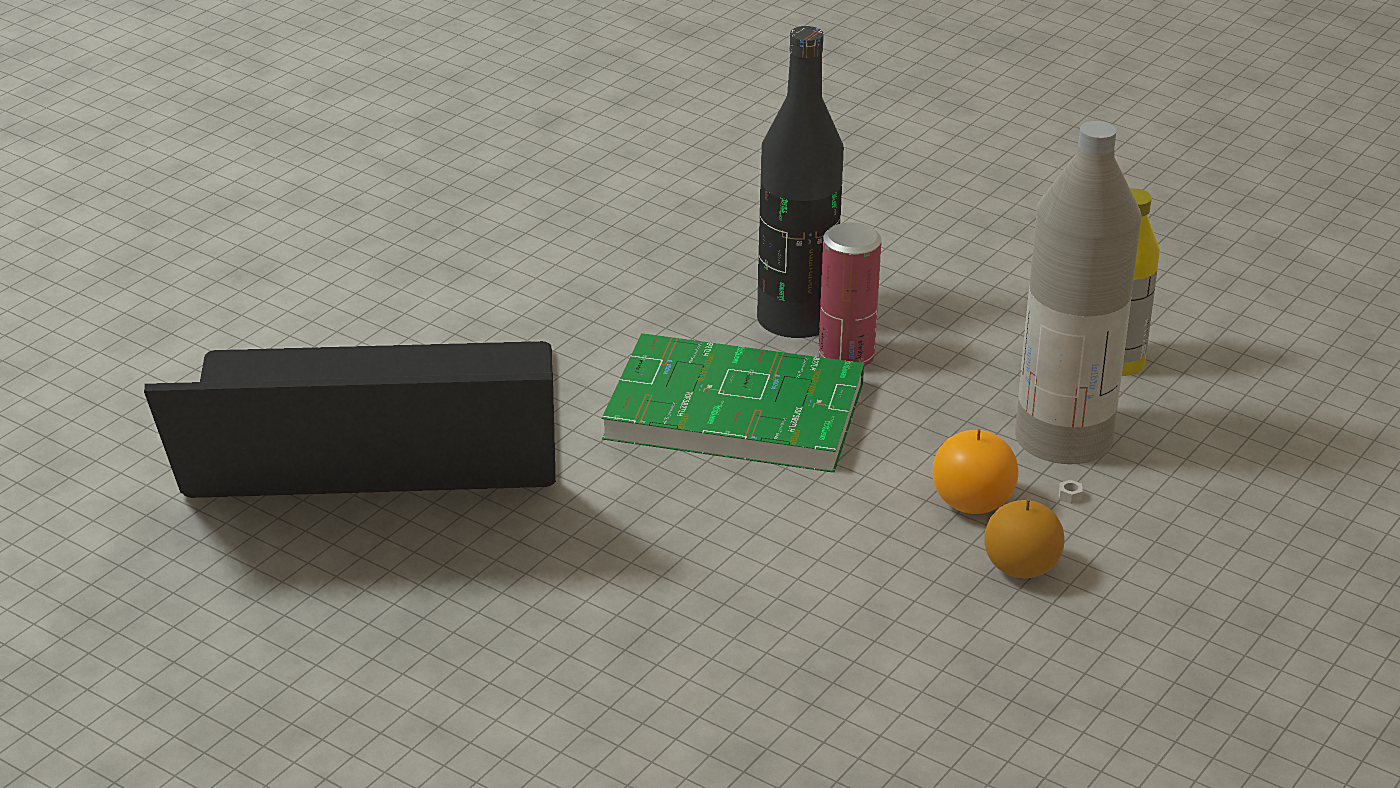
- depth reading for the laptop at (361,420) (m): 2.04
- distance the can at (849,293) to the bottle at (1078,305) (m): 0.25
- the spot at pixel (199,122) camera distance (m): 2.73
